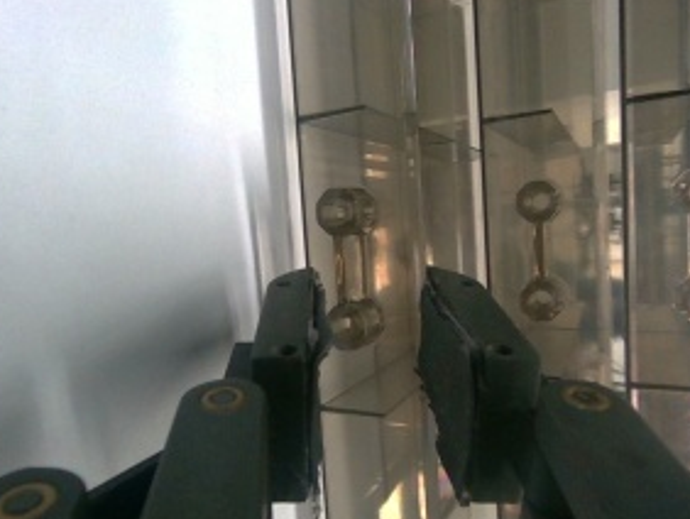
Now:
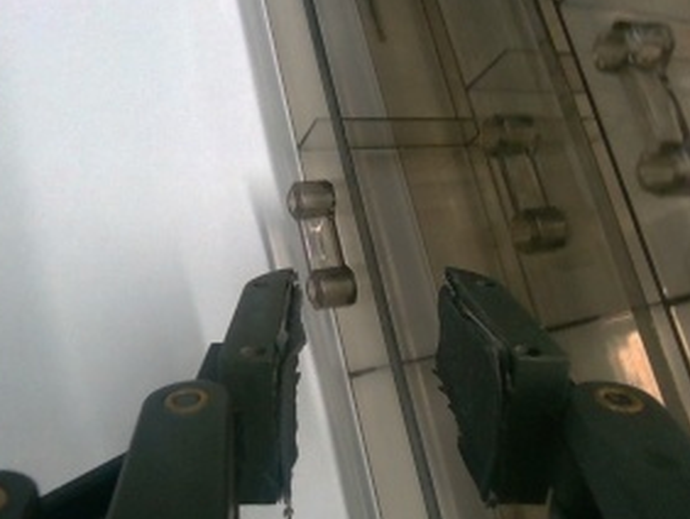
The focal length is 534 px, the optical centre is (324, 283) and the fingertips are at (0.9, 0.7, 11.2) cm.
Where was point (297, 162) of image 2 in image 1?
[286, 136]
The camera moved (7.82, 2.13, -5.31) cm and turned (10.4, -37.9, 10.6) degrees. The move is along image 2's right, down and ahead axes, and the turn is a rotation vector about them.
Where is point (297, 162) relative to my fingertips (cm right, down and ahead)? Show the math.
In image 1: (286, 136)
Lens distortion: small
Without the rotation = (286, 136) rotated by (-10.4, 37.9, -10.6) degrees = (651, 197)
Shift in x = 651 - 297 = 354 px
Pixels from centre = 651 - 324 = 327 px
Depth = (focal length * move right - pixels from centre * move ahead) / shift = (534 * 7.82 - 327 * (-5.31)) / 354 = (4175.88 - (-1736.37)) / 354 = 5912.25 / 354 = 16.7 cm
Right of the camera = (x - centre x) * depth / focal length = (297 - 324) * 16.7 / 534 = -0.8 cm
Down from the camera = (y - centre y) * depth / focal length = (162 - 283) * 16.7 / 534 = -3.8 cm
Offset = (right, down, depth) - fingertips = (-0.8, -3.8, 16.7) - (0.9, 0.7, 11.2) = (-1.7, -4.5, 5.5) cm
Between the fingers? no
